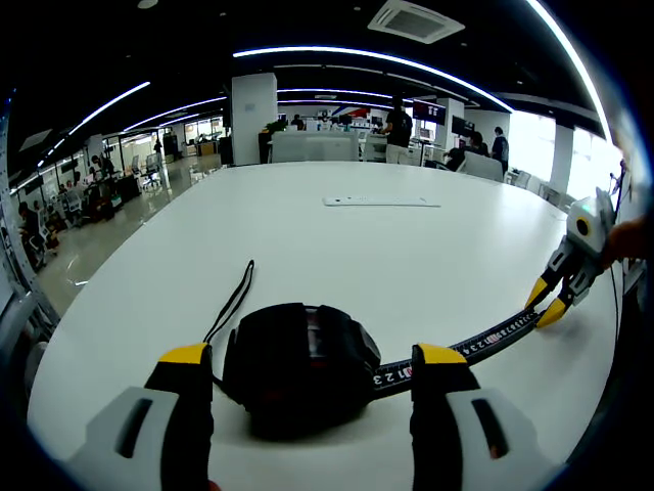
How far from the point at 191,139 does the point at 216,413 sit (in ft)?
21.718

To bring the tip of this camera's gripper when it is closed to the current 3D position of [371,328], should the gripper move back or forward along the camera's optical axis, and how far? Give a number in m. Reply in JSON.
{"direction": "forward", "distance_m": 0.072}

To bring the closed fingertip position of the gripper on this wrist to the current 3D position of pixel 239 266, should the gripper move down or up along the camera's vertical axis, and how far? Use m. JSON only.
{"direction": "up", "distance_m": 0.036}

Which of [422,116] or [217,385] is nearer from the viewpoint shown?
[217,385]

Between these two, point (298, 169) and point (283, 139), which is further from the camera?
point (283, 139)

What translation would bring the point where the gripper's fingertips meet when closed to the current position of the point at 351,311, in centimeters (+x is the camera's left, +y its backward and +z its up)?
(-2.7, -9.2, -0.3)

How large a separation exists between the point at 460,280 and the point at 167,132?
22.812 feet

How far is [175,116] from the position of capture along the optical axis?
4.229 metres

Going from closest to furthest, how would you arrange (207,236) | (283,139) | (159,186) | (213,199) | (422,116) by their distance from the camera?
(207,236), (213,199), (283,139), (422,116), (159,186)

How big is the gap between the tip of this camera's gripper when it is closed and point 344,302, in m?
0.105

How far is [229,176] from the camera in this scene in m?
0.745

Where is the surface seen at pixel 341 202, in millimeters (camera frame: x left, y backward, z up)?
(-46, -465, 104)

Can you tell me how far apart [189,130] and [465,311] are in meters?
6.753

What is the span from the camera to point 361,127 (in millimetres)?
5028

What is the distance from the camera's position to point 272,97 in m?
4.060

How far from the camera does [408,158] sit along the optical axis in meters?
2.792

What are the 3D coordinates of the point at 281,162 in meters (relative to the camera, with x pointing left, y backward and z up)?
(0.199, -1.016, 0.442)

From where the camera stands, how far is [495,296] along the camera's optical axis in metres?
0.210

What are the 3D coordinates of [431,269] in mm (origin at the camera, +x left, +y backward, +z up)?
(-150, -263, -27)

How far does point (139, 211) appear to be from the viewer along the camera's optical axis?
2488 millimetres

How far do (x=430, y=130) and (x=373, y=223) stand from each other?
3.773 meters

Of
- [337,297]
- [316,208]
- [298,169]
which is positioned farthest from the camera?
[298,169]

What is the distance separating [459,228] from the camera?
376 millimetres

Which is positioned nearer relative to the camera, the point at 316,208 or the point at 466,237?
the point at 466,237

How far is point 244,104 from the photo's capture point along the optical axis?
4.039 m

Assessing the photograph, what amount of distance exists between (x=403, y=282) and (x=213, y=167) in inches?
202.77

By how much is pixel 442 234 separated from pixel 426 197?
8.82 inches
